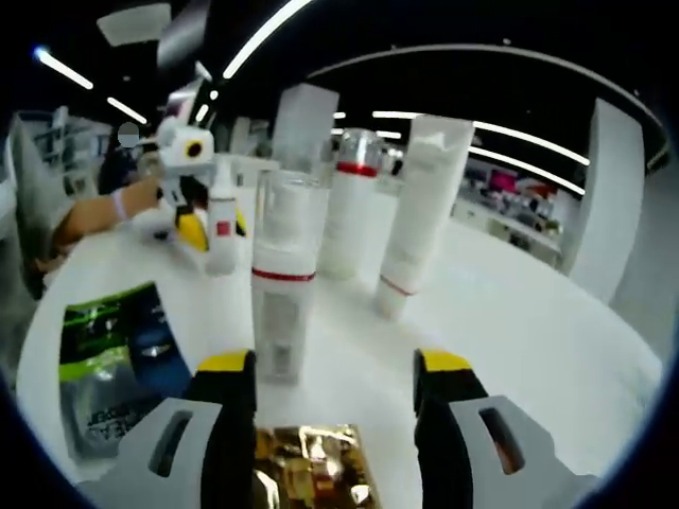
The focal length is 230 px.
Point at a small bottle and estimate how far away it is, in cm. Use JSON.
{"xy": [277, 363], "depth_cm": 11.5}
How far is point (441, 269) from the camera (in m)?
0.336
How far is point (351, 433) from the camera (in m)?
0.099
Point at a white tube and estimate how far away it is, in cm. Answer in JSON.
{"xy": [439, 140], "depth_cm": 14.8}
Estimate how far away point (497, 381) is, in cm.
13.5
